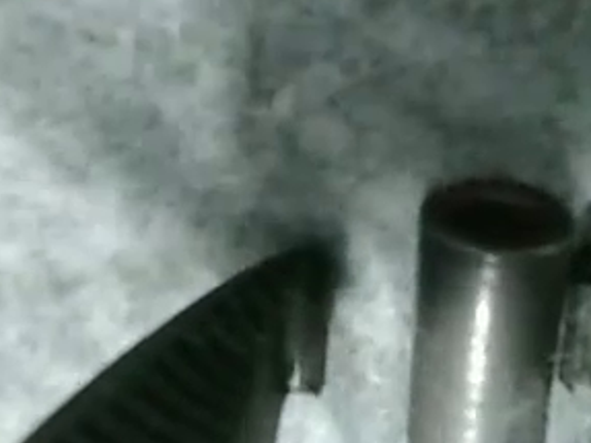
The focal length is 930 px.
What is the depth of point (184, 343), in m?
0.102
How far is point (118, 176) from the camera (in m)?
0.123
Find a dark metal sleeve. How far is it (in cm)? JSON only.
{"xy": [491, 324], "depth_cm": 11.5}
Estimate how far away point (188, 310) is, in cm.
10.7
